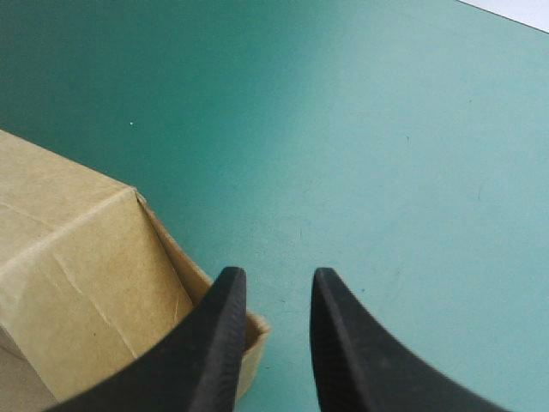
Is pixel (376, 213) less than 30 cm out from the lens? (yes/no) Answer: No
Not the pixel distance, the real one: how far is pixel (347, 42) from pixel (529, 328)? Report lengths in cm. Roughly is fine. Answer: About 35 cm
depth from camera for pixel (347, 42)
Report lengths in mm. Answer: About 505 mm
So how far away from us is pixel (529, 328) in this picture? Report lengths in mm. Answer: About 376 mm
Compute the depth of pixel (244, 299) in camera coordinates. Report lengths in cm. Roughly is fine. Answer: About 11 cm
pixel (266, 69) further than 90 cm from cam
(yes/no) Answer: No
